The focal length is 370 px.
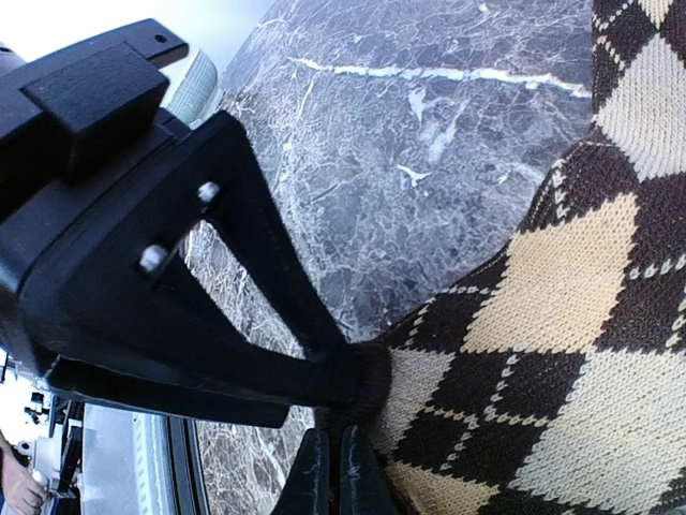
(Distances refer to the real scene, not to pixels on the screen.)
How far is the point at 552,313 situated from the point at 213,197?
3.12 inches

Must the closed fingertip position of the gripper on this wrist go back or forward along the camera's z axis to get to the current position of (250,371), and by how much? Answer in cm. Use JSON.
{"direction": "back", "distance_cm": 2.2}

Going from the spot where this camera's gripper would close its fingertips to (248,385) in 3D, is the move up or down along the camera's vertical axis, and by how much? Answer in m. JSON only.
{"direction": "up", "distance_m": 0.026}

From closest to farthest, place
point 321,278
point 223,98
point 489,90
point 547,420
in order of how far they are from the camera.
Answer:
1. point 547,420
2. point 489,90
3. point 321,278
4. point 223,98

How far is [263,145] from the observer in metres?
0.245

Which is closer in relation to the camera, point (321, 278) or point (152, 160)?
point (152, 160)

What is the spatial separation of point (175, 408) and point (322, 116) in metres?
0.164

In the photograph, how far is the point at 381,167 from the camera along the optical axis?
142 millimetres

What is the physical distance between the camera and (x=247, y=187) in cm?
8.3

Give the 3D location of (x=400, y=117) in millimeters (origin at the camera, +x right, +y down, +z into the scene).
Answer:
(28, -59, 144)

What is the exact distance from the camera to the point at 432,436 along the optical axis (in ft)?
0.270

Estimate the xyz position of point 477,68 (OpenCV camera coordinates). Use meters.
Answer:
(0.055, -0.072, 0.119)

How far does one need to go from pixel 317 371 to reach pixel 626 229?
0.080 meters

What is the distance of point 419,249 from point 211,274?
6.45 inches

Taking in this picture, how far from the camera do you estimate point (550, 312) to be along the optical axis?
0.232ft

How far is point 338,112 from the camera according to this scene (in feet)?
0.600

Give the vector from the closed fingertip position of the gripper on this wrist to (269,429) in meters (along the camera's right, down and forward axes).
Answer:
(-0.027, 0.020, 0.047)

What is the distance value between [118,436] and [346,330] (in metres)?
0.328

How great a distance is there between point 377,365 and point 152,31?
104 millimetres

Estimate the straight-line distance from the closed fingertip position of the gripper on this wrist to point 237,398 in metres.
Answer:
0.033

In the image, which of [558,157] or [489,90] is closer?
[558,157]

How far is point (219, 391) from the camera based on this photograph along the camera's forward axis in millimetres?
67

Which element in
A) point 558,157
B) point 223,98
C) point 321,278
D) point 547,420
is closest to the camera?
point 547,420

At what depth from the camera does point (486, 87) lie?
0.372ft

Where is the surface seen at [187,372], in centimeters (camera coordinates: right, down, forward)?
(-2.6, 2.0, 6.0)

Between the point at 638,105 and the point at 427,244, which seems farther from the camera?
the point at 427,244

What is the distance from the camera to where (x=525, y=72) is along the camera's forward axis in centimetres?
10.2
